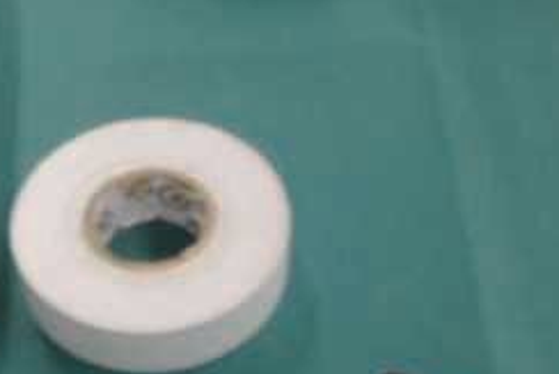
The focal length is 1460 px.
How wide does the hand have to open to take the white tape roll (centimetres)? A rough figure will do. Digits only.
7

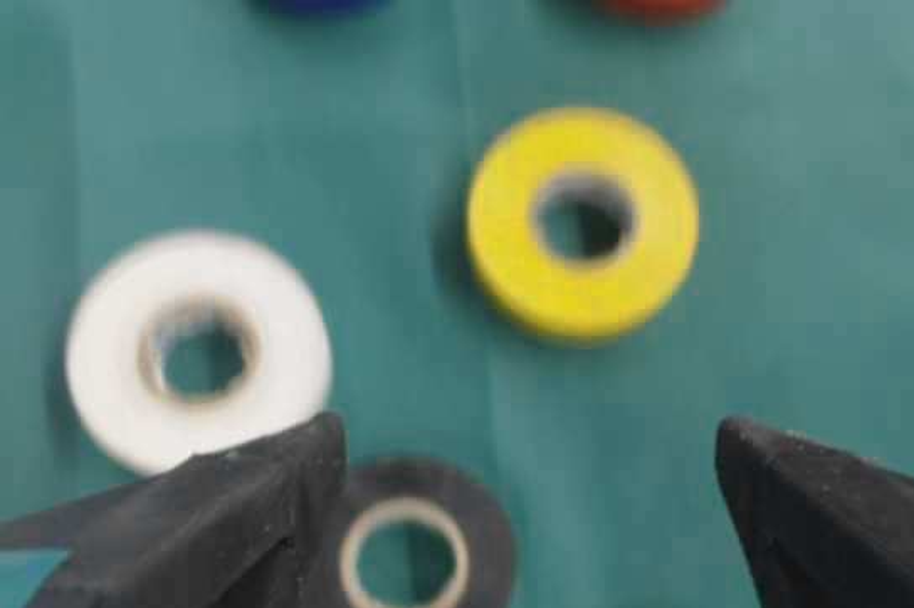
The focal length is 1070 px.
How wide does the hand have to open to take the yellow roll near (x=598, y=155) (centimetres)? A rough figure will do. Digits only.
7

